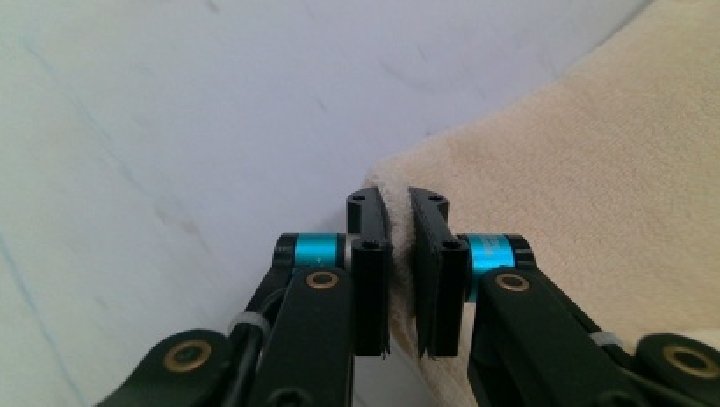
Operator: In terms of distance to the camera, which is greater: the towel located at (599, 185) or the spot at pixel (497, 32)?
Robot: The spot at pixel (497, 32).
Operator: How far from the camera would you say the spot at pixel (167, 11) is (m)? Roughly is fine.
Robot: 0.22m.
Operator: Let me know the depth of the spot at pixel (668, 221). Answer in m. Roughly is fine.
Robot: 0.16m.
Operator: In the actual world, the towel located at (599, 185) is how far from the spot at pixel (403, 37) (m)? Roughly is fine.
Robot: 0.13m.
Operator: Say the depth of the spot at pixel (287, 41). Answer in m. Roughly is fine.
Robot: 0.21m.
